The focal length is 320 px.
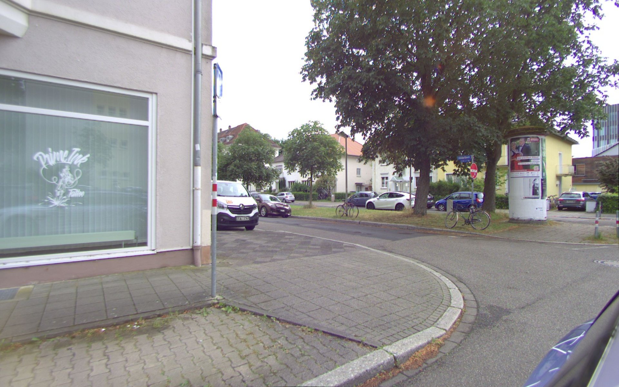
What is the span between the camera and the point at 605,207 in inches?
803

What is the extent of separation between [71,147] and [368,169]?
1997 inches

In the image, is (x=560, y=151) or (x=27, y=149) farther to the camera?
(x=560, y=151)

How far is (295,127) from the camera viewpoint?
25.9 metres

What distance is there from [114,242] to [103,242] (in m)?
0.16

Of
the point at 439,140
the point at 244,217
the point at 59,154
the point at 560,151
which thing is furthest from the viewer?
the point at 560,151

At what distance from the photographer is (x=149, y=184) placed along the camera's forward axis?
218 inches

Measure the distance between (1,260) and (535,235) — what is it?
13.8m

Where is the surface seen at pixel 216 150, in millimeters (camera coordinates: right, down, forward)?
(-11136, -4746, 40139)

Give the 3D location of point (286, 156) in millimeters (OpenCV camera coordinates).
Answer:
(-1429, -2392, 23981)

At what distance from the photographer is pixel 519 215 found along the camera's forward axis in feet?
46.0

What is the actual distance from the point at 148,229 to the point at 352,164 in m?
47.0

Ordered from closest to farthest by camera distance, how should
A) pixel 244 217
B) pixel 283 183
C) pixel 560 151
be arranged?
1. pixel 244 217
2. pixel 560 151
3. pixel 283 183

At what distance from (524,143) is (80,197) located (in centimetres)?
1583

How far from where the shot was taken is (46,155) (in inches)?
188

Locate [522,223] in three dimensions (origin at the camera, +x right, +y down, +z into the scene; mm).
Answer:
(9280, 1372, 13705)

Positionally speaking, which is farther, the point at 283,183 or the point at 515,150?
the point at 283,183

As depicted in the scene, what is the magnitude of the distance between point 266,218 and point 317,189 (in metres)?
32.8

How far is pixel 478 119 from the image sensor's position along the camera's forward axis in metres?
15.0

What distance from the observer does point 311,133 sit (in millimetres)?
24763

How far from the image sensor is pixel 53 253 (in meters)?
5.01

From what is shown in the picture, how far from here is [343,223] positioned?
52.6 ft

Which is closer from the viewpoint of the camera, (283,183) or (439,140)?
(439,140)
